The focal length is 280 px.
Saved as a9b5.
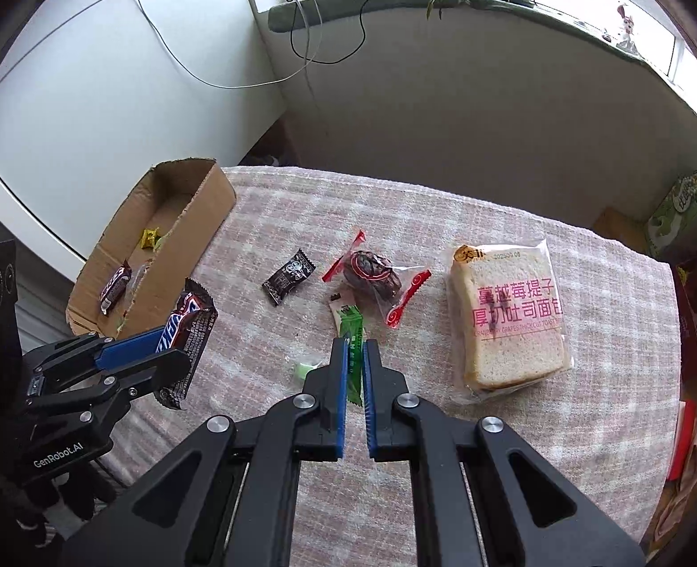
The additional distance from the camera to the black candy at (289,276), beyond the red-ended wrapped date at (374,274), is 39 mm.
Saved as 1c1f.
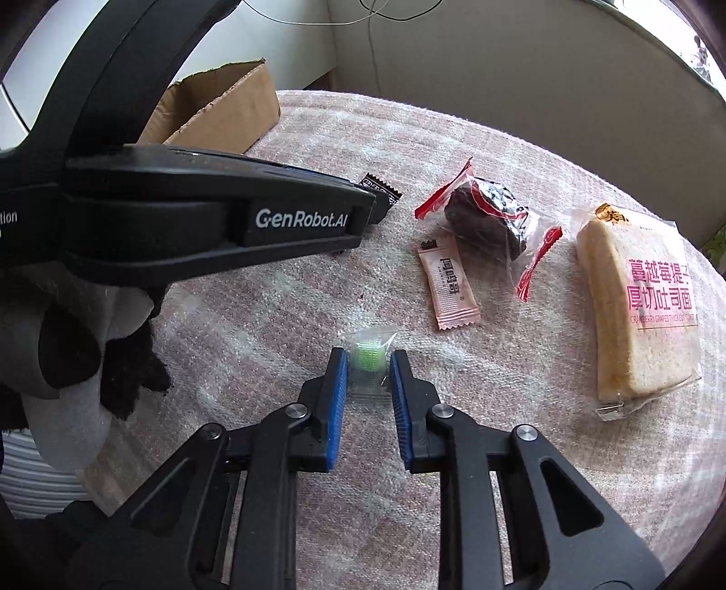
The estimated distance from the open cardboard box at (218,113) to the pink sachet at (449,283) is 191 mm.
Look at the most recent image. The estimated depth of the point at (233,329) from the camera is 138 mm.
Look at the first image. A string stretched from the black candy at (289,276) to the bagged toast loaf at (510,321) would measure 184 mm.
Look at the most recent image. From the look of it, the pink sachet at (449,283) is 134 mm from the camera.
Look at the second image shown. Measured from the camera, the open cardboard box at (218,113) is 152 mm away.
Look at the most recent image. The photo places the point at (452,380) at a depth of 119 mm.
